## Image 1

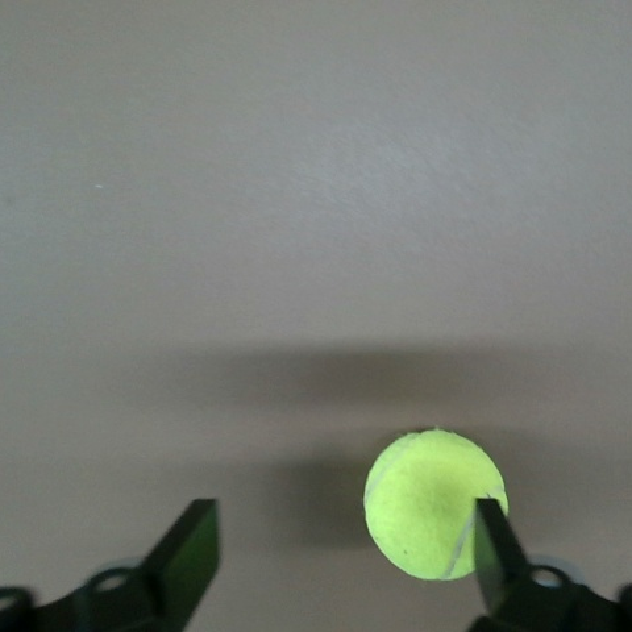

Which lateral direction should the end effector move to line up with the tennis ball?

right

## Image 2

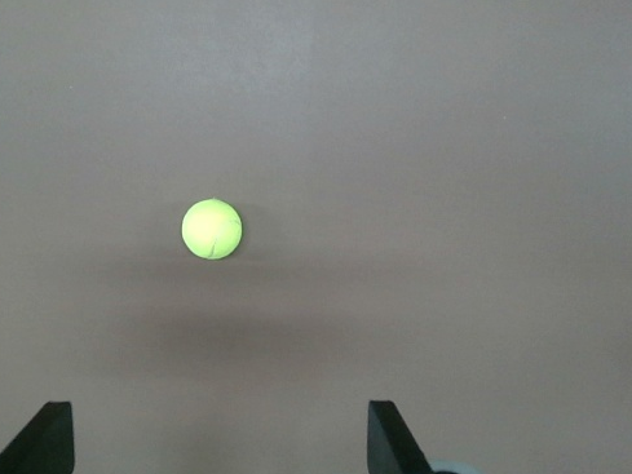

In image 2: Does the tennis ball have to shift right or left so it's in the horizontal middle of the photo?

right

